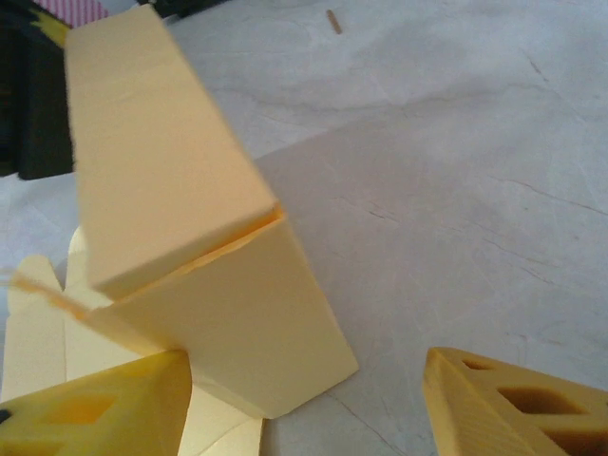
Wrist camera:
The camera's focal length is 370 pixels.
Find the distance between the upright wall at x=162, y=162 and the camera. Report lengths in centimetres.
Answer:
Maybe 8.5 cm.
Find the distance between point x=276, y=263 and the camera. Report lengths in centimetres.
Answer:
Maybe 8.1 cm.
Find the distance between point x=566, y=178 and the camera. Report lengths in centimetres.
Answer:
Maybe 15.7 cm.
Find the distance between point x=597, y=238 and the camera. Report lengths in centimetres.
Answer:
Maybe 14.0 cm.
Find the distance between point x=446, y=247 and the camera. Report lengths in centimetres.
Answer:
Maybe 16.1 cm.
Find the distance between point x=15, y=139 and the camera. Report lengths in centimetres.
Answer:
Maybe 15.2 cm.
